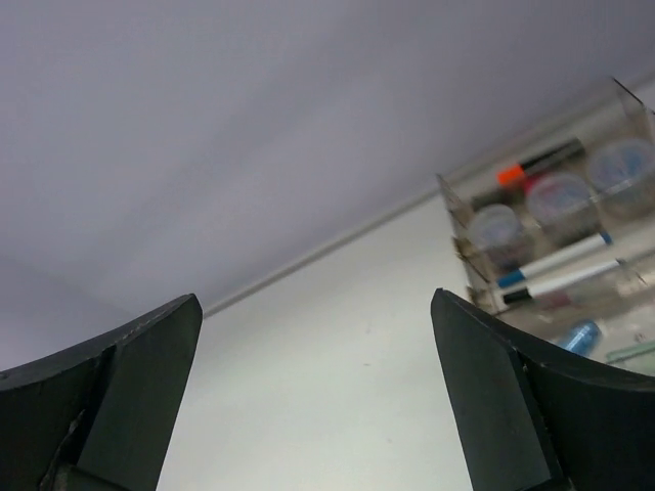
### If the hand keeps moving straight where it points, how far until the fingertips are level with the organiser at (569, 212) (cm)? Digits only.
19.9

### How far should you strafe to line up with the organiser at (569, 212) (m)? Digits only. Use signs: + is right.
+0.243

